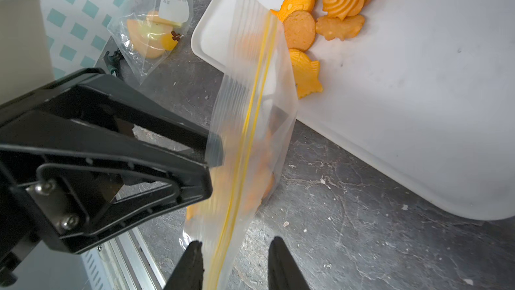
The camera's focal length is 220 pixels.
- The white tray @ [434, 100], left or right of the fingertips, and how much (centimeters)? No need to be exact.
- right by 17 centimeters
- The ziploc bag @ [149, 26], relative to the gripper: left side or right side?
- left
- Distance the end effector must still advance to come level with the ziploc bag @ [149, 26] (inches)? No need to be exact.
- about 12 inches
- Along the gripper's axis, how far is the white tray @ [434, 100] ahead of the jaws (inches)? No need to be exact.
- about 5 inches
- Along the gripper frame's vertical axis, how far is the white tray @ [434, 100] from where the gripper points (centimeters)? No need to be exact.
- up by 3 centimeters
